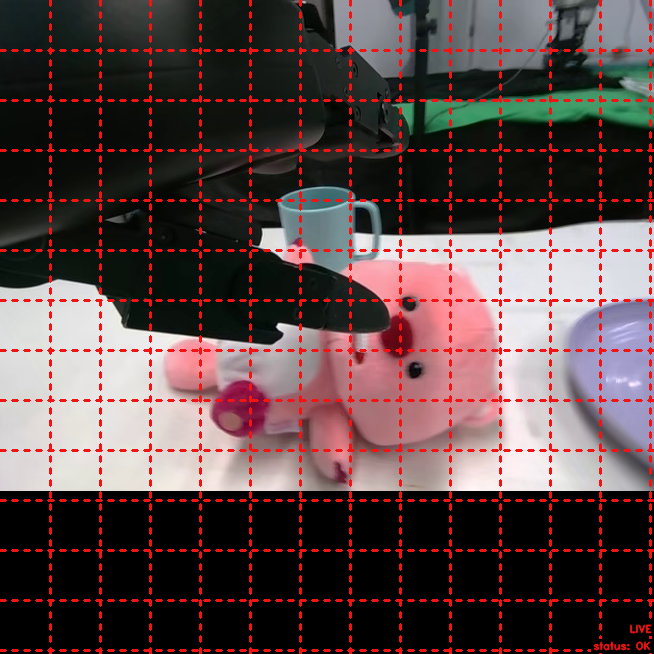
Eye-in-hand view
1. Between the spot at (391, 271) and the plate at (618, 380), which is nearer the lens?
The spot at (391, 271).
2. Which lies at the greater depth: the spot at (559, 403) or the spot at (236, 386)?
The spot at (559, 403).
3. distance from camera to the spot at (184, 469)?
10.5 inches.
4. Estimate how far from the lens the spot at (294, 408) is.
9.6 inches.
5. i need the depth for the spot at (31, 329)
16.7 inches.
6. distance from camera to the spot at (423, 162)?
35.1 inches.
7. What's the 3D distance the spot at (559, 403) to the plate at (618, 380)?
2.1 inches.
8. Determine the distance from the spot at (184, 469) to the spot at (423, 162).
30.2 inches.
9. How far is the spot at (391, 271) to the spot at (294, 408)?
4.0 inches.
